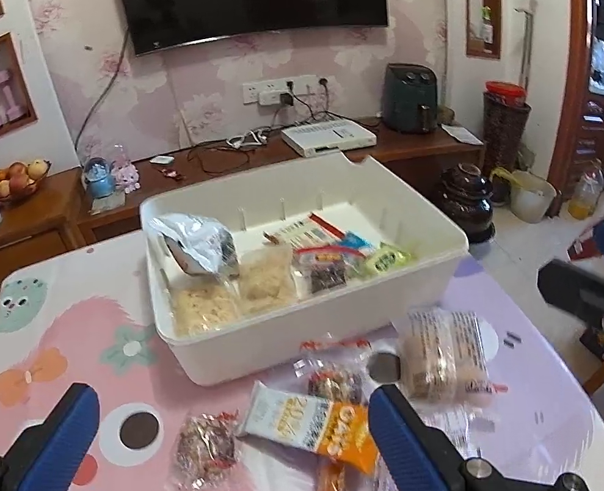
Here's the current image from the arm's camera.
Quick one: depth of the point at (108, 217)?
46.3 inches
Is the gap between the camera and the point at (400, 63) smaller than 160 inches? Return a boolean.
true
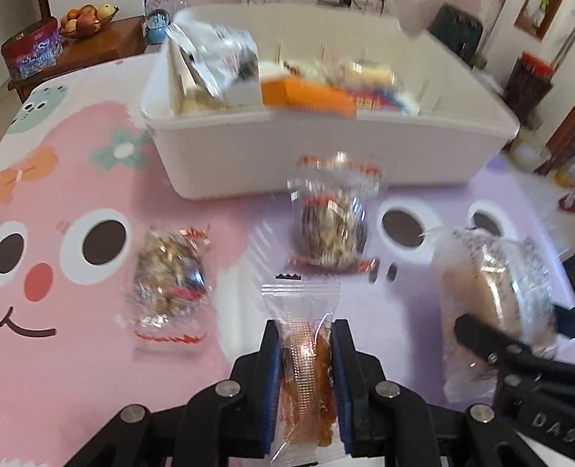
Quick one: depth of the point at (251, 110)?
6.8 inches
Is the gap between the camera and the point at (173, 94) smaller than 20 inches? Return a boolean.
true
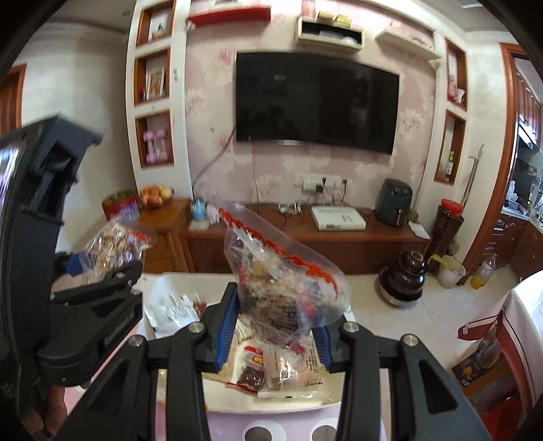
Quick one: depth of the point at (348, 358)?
2.5 inches
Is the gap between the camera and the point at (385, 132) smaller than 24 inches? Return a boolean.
false
